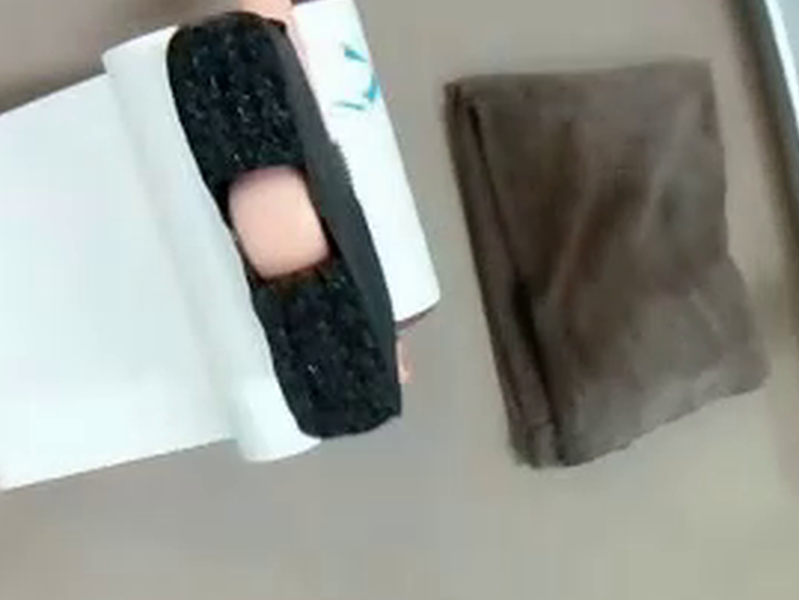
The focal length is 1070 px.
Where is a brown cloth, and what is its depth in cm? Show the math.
Pixel: (589, 170)
Opposite edges: (574, 74), (642, 436)
Span in the image = √((642 - 574)² + (436 - 74)²) = 368 px
Physical span ≈ 16.1 cm
Depth = focal length · physical span / span in the image = 1070 · 16.1 / 368 = 46.8 cm
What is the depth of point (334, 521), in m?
0.39
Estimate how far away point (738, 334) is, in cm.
50.1
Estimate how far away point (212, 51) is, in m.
0.18
